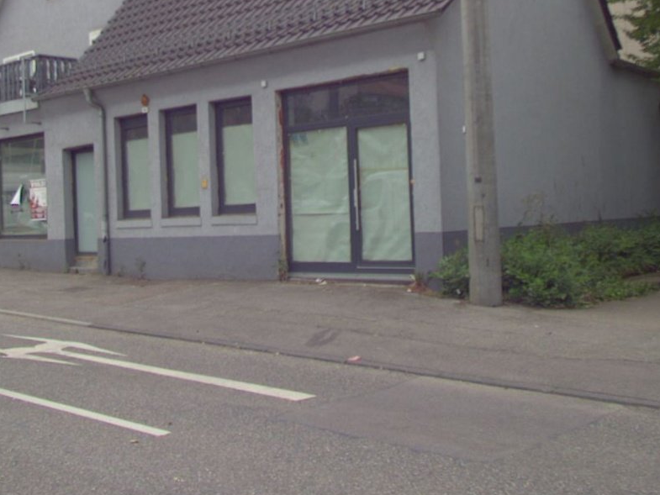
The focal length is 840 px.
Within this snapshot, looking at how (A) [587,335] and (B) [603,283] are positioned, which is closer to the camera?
(A) [587,335]

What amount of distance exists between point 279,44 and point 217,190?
266 cm

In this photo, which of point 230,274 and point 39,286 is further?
point 39,286

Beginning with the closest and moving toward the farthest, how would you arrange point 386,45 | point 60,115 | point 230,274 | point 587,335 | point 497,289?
point 587,335
point 497,289
point 386,45
point 230,274
point 60,115

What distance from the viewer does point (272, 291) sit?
12616mm

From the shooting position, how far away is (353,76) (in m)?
12.0

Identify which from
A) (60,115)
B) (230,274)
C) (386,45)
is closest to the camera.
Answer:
(386,45)

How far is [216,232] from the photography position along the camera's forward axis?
542 inches

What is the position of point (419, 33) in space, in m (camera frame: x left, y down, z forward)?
(-1.17, -2.75, 11.14)

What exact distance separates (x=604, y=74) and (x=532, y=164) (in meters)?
3.76

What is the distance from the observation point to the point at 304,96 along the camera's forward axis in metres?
12.8

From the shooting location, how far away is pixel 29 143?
17.1 meters

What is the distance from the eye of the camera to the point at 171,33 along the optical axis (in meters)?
15.6

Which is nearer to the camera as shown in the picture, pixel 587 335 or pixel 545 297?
pixel 587 335

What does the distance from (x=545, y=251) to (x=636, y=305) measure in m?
1.68

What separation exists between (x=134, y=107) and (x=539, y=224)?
7.20 m

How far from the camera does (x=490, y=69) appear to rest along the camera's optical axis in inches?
412

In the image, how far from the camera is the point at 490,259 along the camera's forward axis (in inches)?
414

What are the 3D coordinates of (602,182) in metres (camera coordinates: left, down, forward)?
(-4.96, -1.19, 16.15)

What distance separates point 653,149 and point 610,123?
2.62 meters

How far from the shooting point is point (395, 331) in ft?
31.3

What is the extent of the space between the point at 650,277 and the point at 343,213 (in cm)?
599

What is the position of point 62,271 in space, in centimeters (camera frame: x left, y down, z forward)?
(536, 48, 1635)
